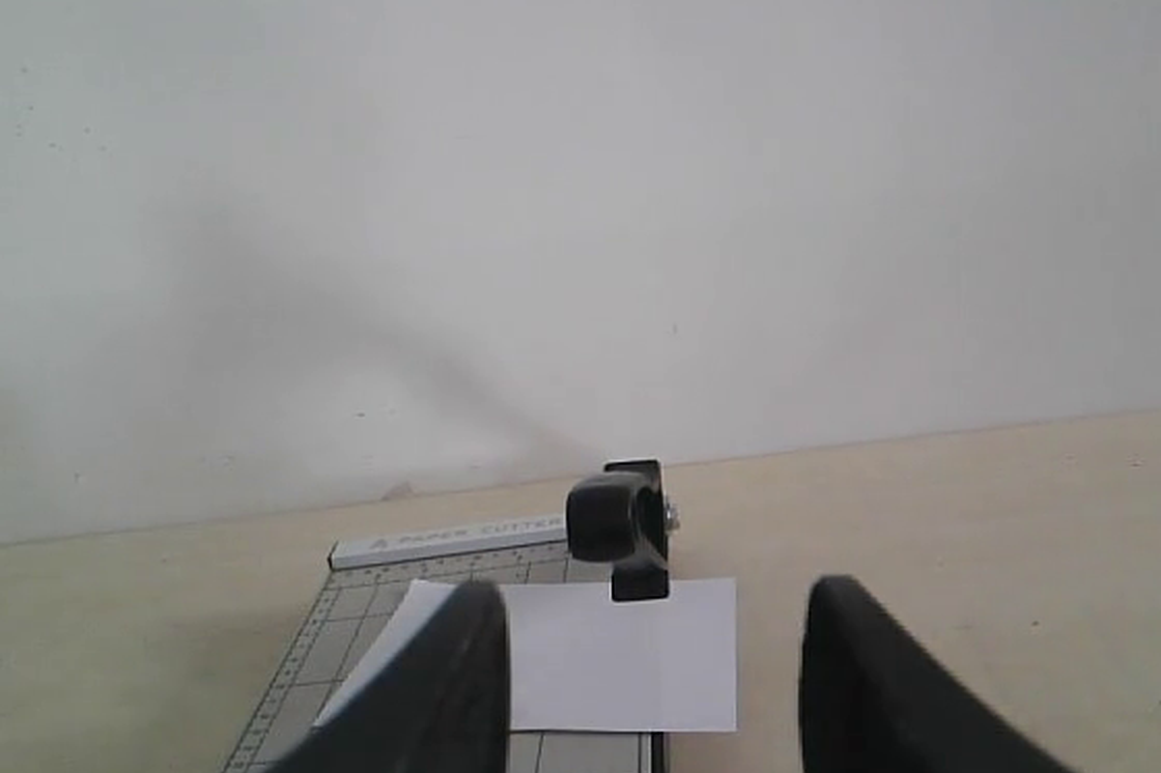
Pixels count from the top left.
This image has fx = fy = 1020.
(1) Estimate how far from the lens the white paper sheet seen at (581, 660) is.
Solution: ~46.1 centimetres
